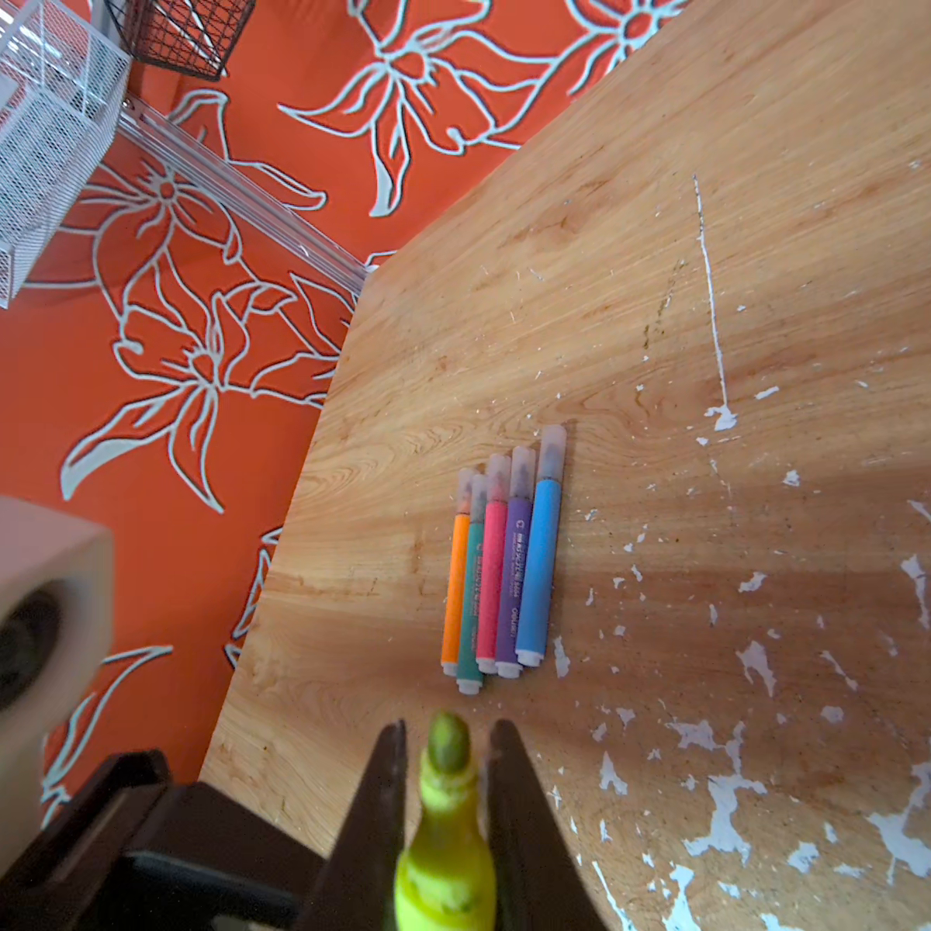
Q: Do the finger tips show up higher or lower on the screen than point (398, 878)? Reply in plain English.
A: The finger tips are higher in the image.
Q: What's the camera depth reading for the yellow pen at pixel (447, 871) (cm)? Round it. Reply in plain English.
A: Somewhere near 6 cm.
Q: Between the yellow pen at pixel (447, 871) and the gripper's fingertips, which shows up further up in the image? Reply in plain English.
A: The gripper's fingertips are further up in the image.
